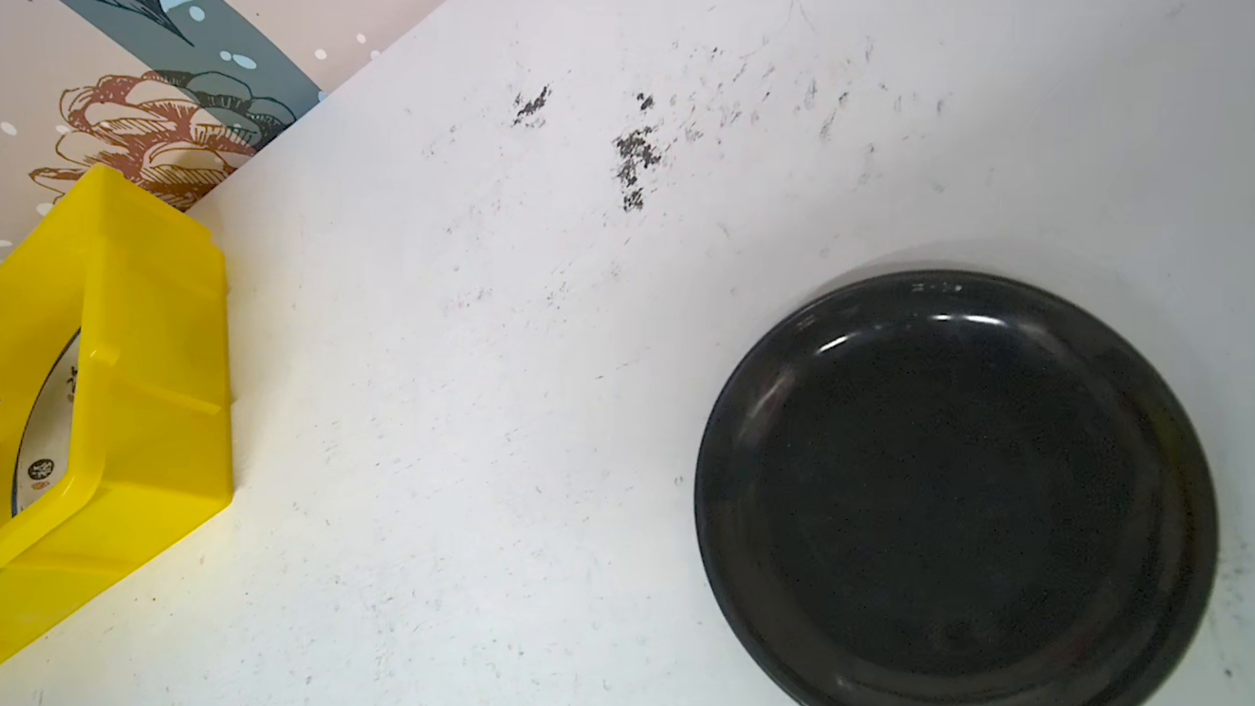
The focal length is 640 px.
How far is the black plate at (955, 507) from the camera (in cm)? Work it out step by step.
Physical size ≈ 13.4 cm
Edges: (910, 703), (1012, 281)
Size in pixels = √((1012 - 910)² + (703 - 281)²) = 434 px
Distance from the camera = focal length × physical size / size in pixels = 640 × 13.4 / 434 = 19.8 cm
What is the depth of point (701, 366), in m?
0.28
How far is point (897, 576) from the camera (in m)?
0.22
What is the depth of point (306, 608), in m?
0.36
